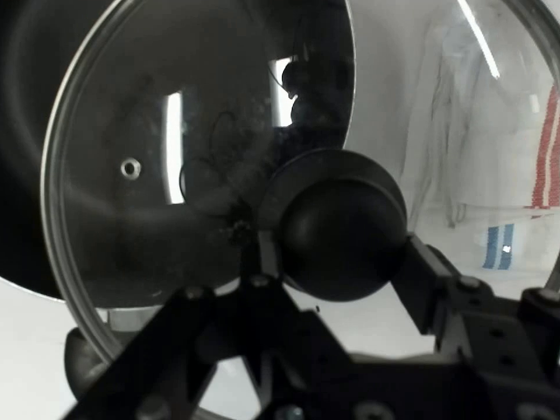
Work out whether the knob at x=342, y=240 or the spot at x=559, y=213 is the more distant one.
the spot at x=559, y=213
In terms of depth, which comes first from the camera: the spot at x=146, y=339 or the spot at x=503, y=115?
the spot at x=146, y=339
Estimate the distance between the camera and the spot at x=387, y=67.
34.0 centimeters
Camera distance of the spot at x=494, y=392?
7.9 centimeters
Please report the distance between the lens and the spot at x=536, y=239.
39.3 centimeters
How far is the knob at x=342, y=240 from the spot at x=325, y=169?
3.0 centimeters
